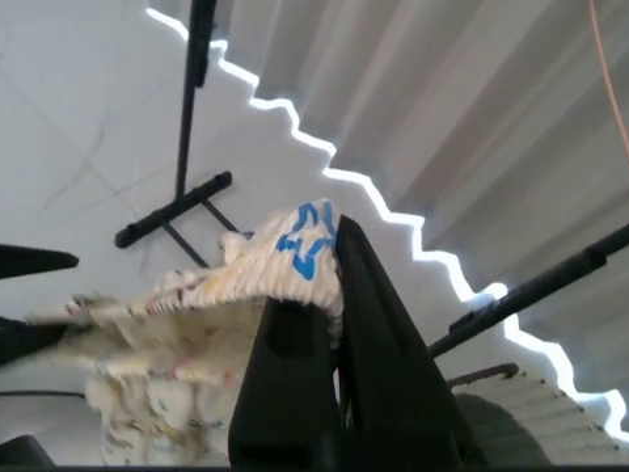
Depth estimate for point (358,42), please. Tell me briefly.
About 4.1 feet from the camera.
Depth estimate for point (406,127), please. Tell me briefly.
About 4.4 feet from the camera.
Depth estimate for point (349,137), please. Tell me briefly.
About 4.7 feet from the camera.
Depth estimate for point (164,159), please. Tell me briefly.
About 4.2 feet from the camera.
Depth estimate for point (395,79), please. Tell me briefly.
About 4.1 feet from the camera.
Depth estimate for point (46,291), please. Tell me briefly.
About 3.2 feet from the camera.
